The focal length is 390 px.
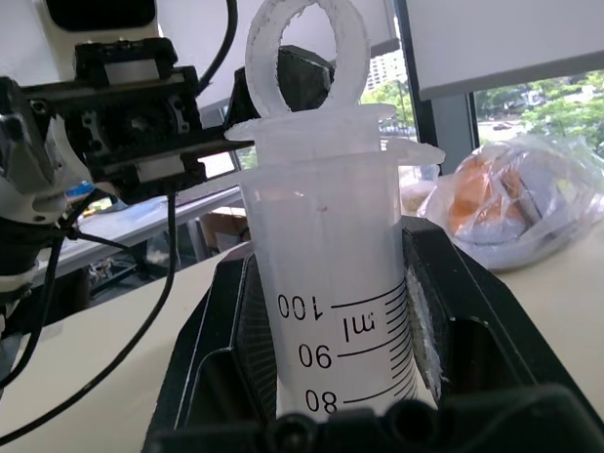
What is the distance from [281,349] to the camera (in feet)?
0.272

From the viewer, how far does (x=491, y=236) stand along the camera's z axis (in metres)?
0.379

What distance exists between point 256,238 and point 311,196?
0.016 metres

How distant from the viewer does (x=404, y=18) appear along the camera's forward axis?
0.887 meters

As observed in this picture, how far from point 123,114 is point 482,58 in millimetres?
829

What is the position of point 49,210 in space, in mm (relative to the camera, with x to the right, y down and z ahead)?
(-168, -11, 252)

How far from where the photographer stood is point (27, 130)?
0.389ft

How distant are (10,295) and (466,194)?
0.415 m

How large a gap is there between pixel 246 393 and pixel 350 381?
24 millimetres

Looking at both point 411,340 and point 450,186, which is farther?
point 450,186

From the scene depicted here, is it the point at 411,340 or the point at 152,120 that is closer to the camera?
the point at 411,340

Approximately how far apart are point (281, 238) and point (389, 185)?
0.024 meters

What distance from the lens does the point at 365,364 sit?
0.256ft

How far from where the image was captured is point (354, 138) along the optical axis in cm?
7.5

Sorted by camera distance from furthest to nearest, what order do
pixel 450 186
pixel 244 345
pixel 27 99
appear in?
pixel 450 186, pixel 27 99, pixel 244 345

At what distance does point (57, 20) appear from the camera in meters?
0.139

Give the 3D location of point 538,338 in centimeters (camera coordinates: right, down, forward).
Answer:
(3.8, 1.8, 6.3)

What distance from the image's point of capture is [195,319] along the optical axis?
0.227 ft

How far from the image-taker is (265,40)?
78 millimetres

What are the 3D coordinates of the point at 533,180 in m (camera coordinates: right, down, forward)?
(0.231, -0.046, 0.386)

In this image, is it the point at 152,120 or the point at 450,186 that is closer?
the point at 152,120

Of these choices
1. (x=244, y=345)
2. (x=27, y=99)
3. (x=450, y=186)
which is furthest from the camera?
(x=450, y=186)
